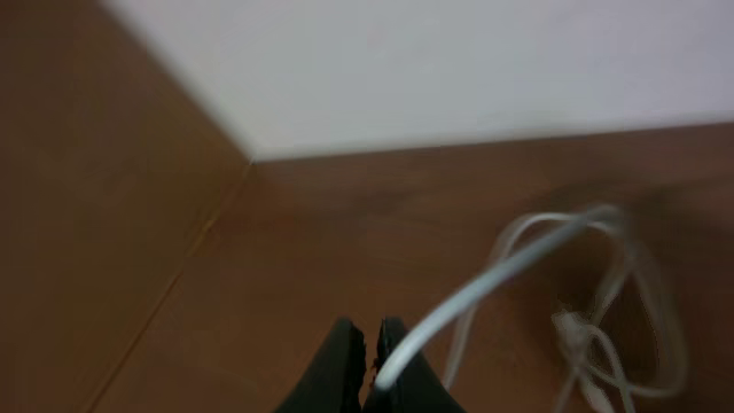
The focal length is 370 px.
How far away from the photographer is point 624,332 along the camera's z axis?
0.284m

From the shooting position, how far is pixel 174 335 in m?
0.505

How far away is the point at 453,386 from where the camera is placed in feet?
1.032

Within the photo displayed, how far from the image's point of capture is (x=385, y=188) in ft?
1.630

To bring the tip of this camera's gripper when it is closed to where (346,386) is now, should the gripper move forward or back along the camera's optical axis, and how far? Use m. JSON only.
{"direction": "back", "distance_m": 0.026}

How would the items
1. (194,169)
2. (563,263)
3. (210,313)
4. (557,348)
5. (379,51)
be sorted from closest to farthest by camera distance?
1. (557,348)
2. (563,263)
3. (379,51)
4. (210,313)
5. (194,169)

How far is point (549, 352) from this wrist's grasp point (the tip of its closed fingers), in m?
0.263

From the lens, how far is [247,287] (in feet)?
1.637

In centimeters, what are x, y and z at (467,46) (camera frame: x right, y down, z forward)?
(10.0, -16.6, 38.3)

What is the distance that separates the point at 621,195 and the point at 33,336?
0.671 m

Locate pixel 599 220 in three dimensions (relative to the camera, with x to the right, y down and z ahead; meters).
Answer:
(0.213, 0.013, 0.345)

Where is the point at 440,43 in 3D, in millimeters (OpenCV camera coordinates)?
(74, -172, 389)

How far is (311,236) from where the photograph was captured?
0.504 metres

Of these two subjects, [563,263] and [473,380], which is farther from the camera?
[563,263]

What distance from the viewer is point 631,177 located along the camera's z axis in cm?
35.6

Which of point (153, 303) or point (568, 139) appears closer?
point (568, 139)

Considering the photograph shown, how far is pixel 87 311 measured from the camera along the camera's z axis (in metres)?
0.488

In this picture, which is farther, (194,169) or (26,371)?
(194,169)

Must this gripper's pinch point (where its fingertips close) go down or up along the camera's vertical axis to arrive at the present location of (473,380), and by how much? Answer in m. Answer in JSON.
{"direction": "down", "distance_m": 0.112}

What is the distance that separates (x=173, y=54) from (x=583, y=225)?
0.591m

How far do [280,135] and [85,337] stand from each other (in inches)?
15.63

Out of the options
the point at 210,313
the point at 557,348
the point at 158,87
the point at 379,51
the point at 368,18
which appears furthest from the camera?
the point at 158,87

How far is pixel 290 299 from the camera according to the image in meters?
0.452

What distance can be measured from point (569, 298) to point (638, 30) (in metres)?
0.238

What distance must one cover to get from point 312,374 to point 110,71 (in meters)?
0.592

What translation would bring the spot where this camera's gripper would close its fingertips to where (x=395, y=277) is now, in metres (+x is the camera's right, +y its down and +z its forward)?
(0.028, 0.042, 0.312)

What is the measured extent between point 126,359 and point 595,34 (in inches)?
27.01
